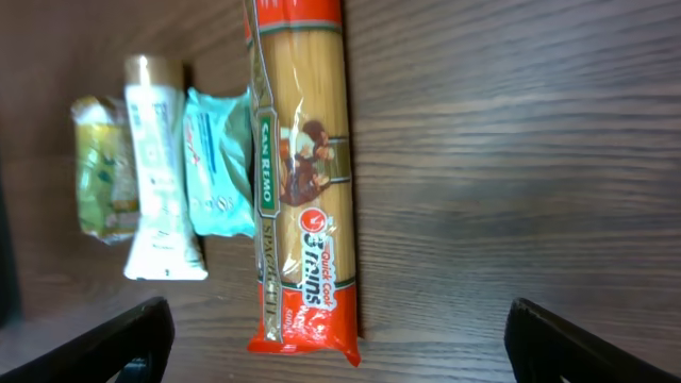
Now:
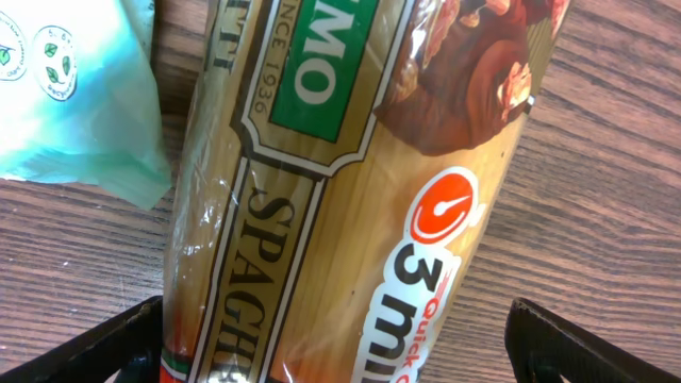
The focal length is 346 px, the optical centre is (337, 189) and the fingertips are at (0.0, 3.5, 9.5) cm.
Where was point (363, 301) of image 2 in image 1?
[299, 253]
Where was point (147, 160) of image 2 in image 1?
[250, 223]
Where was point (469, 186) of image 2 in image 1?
[319, 212]
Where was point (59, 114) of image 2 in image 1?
[229, 215]
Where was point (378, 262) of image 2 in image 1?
[298, 240]
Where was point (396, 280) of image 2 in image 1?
[307, 245]
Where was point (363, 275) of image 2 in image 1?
[295, 244]
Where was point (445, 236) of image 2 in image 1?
[320, 229]
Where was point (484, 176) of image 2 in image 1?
[324, 207]
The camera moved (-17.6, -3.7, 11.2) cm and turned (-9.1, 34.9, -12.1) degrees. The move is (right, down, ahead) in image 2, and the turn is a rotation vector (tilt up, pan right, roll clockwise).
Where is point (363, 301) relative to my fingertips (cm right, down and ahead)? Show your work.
In image 1: (299, 253)
Lens distortion: small
With the camera's turn undone = (299, 253) rotated by (9.1, -34.9, 12.1) degrees = (27, 168)
Parallax in x = 27 - 363 = -336 px
Pixels from centre = 27 - 337 = -310 px
Depth = (focal length * move right - pixels from centre * move ahead) / parallax = (346 * (-17.6) - (-310) * 11.2) / (-336) = (-6089.6 - (-3472)) / (-336) = -2617.6 / (-336) = 7.8 cm
Right of the camera = (x - centre x) * depth / focal length = (363 - 337) * 7.8 / 346 = 0.6 cm
Down from the camera = (y - centre y) * depth / focal length = (301 - 189) * 7.8 / 346 = 2.5 cm
Offset = (right, down, depth) - fingertips = (0.6, 2.5, 7.8) - (0.0, 3.5, 9.5) = (0.6, -1.0, -1.7) cm
If I closed now, would that point be between the fingertips? maybe
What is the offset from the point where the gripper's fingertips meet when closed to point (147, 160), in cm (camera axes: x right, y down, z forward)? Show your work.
In image 1: (250, 223)
Lens distortion: small
With the camera's turn undone = (250, 223) rotated by (9.1, -34.9, 12.1) degrees = (-62, 111)
Parallax in x = -62 - 147 = -209 px
Pixels from centre = -62 - 337 = -399 px
Depth = (focal length * move right - pixels from centre * move ahead) / parallax = (346 * (-17.6) - (-399) * 11.2) / (-209) = (-6089.6 - (-4468.8)) / (-209) = -1620.8 / (-209) = 7.8 cm
Right of the camera = (x - centre x) * depth / focal length = (147 - 337) * 7.8 / 346 = -4.3 cm
Down from the camera = (y - centre y) * depth / focal length = (160 - 189) * 7.8 / 346 = -0.7 cm
Offset = (right, down, depth) - fingertips = (-4.3, -0.7, 7.8) - (0.0, 3.5, 9.5) = (-4.3, -4.2, -1.7) cm
If I closed now, would that point be between the fingertips? no
